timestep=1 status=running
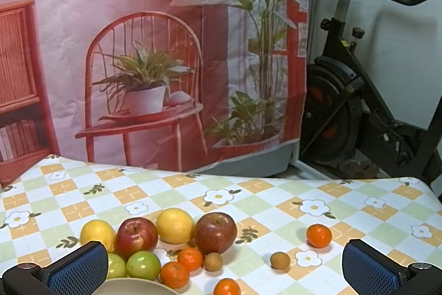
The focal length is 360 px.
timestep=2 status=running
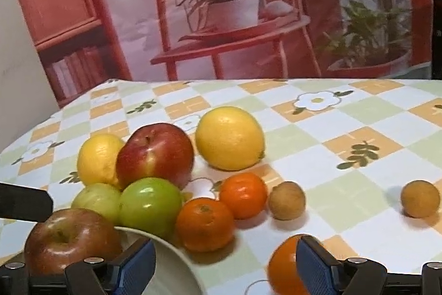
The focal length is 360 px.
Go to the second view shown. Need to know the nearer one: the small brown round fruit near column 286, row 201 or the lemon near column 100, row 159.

The small brown round fruit.

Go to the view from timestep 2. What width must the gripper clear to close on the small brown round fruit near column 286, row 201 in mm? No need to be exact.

27 mm.

